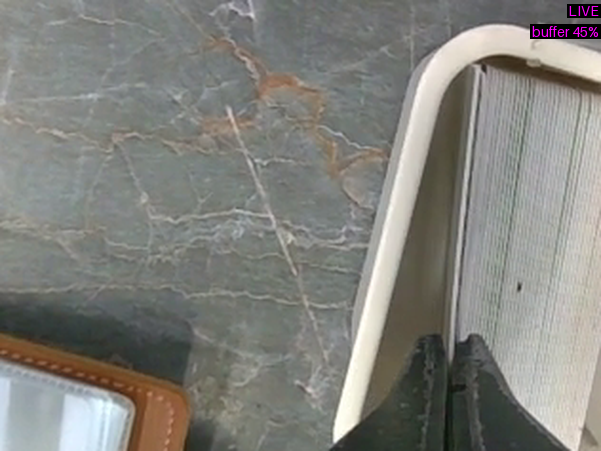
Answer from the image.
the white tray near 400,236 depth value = 15.7 centimeters.
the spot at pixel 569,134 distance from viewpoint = 15.0 centimeters.
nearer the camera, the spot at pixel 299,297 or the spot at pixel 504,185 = The spot at pixel 504,185.
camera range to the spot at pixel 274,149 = 21.1 centimeters.
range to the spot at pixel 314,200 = 21.6 centimeters.
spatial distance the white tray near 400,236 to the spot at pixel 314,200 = 6.1 centimeters.
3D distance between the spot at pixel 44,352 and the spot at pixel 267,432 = 6.3 centimeters.
